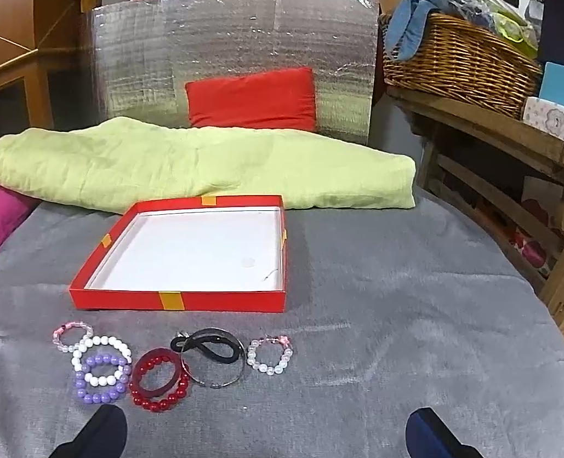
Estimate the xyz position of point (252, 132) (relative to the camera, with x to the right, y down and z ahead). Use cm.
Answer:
(-7.5, -25.9, 87.2)

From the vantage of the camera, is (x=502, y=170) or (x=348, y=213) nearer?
(x=348, y=213)

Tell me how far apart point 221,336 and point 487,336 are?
0.319 m

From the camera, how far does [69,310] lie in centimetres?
35.3

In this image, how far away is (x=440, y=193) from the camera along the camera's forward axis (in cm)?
116.4

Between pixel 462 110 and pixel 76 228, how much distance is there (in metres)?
0.818

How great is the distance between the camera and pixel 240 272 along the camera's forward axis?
0.422 meters

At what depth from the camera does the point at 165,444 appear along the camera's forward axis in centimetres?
21.7

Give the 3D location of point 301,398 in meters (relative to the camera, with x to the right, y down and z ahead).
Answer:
(0.018, 0.145, 0.265)

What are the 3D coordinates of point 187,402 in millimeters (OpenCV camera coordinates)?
(-82, 146, 253)

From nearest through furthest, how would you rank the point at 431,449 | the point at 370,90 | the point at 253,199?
the point at 431,449
the point at 253,199
the point at 370,90

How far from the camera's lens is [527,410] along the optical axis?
25.1cm

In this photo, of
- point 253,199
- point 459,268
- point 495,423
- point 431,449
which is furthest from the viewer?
point 253,199

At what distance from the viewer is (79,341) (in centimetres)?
30.8

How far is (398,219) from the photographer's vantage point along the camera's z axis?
0.606 m

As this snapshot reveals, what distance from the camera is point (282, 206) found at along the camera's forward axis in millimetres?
546

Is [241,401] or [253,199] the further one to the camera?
[253,199]

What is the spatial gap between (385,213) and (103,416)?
23.85 inches

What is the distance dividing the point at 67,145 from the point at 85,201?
160mm

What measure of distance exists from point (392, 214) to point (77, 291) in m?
0.543

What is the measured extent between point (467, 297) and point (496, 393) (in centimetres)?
15.8

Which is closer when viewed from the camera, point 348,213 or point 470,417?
point 470,417

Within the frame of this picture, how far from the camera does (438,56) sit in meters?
0.670
